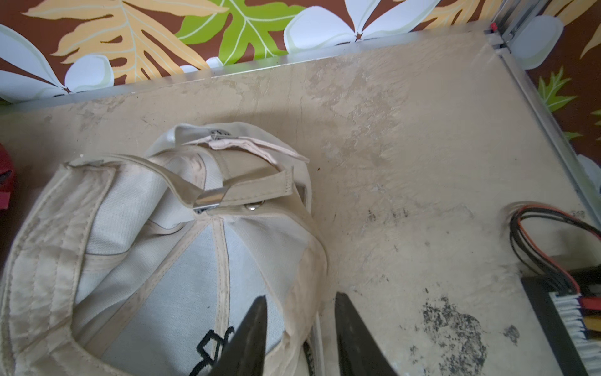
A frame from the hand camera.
Find the distance between the strap @ (257, 190) and the camera. I need it in millimeters.

125

Find the distance between the metal buckle @ (209, 199) and the camera. I need it in millimeters.

133

Find the distance between pixel (545, 269) and the camera. I need it in millimeters.

171

